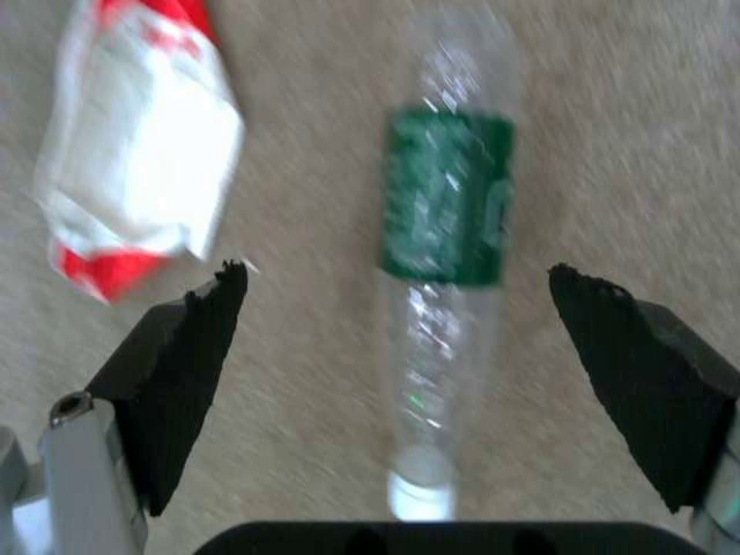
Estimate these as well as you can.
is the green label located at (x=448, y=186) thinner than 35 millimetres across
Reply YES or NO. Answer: NO
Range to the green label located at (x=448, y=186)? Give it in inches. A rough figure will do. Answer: 6 inches.
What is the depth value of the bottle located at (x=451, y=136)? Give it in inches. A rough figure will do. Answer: The depth is 6 inches.
